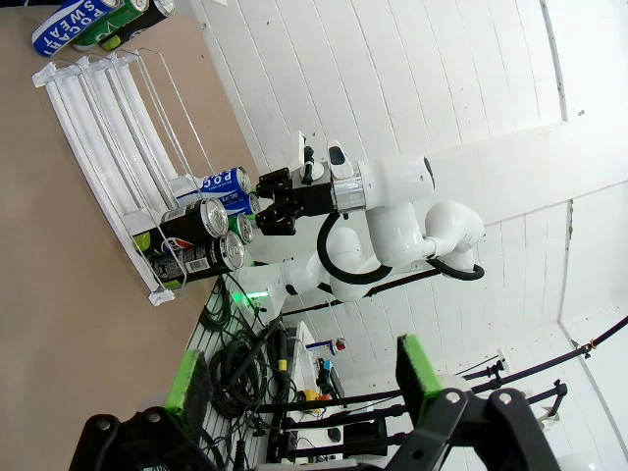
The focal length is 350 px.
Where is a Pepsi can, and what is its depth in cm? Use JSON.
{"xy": [194, 223], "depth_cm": 43.6}
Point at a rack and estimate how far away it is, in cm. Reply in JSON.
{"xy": [110, 100], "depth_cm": 47.2}
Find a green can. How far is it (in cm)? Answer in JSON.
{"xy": [123, 14], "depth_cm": 37.7}
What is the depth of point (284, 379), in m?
1.146
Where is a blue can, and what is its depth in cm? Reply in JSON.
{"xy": [75, 15], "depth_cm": 30.4}
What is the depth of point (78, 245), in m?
0.375
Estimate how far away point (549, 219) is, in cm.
203.6
